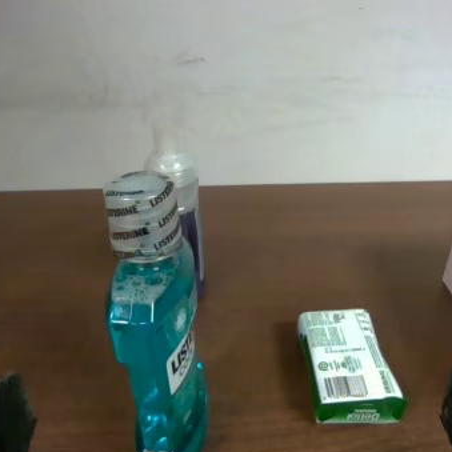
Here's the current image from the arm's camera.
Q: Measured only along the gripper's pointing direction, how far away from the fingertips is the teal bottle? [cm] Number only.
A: 8.5
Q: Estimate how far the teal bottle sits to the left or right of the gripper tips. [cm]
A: left: 3.9
